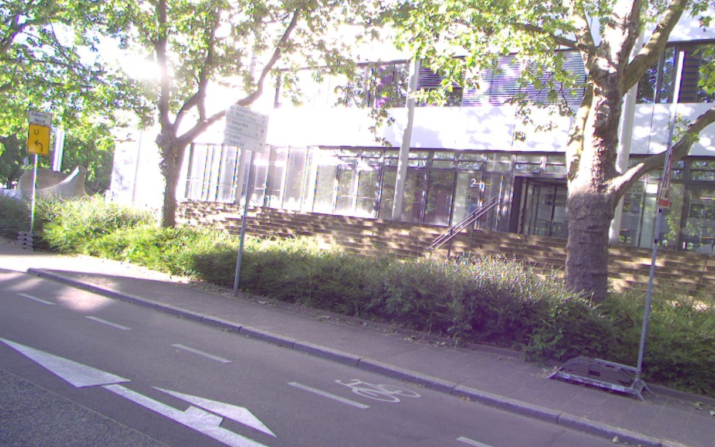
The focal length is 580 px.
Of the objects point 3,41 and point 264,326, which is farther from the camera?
point 3,41

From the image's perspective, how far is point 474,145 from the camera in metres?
23.1

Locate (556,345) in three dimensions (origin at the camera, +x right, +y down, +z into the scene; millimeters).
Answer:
(2788, 1638, 7830)

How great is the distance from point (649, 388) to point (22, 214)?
16.6m

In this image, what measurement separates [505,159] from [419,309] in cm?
1513

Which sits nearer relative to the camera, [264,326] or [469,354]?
[469,354]

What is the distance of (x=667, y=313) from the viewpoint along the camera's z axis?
8.66 metres

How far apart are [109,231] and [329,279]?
7.25 metres

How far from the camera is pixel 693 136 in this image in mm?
8473

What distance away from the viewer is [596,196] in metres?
8.29

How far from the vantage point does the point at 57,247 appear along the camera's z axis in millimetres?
15821

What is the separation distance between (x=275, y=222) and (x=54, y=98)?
8.92 meters

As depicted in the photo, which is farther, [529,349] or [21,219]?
[21,219]

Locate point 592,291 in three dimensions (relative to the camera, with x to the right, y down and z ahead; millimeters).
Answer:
(3487, 970, 8265)

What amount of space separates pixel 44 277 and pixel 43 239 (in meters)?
4.10

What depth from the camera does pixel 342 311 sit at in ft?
33.9

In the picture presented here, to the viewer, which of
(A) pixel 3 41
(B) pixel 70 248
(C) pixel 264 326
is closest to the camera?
(C) pixel 264 326

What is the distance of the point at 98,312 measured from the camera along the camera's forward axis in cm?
902

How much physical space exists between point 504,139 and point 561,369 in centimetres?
1576

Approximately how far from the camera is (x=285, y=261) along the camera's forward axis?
11.9m

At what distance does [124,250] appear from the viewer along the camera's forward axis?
14372 millimetres

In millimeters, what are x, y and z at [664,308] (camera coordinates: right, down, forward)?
(4906, 1312, 8819)

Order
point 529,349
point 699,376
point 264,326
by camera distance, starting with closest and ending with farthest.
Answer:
point 699,376
point 529,349
point 264,326
